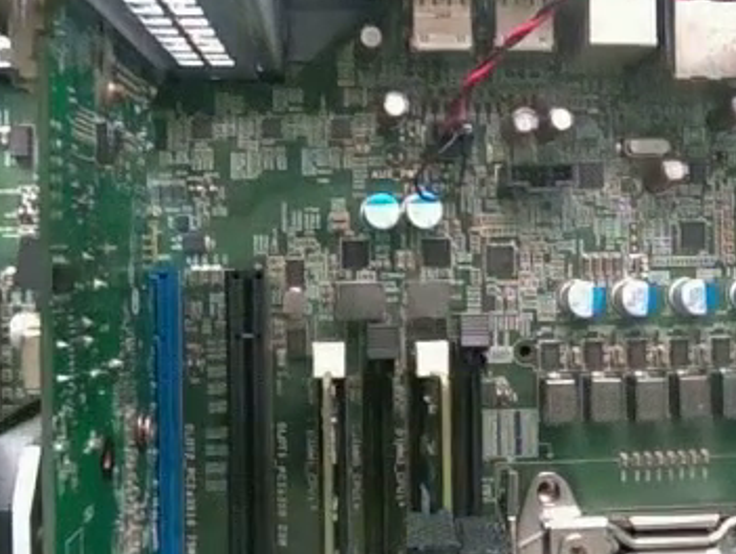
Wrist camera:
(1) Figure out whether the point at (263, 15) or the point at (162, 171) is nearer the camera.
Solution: the point at (263, 15)
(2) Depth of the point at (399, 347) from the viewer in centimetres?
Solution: 18.0 cm
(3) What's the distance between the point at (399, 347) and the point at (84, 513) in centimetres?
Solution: 7.2 cm
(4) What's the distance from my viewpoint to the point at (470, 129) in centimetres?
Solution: 17.3 cm
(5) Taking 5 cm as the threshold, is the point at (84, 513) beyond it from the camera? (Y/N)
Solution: Y
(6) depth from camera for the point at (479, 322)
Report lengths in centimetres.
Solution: 17.3 cm
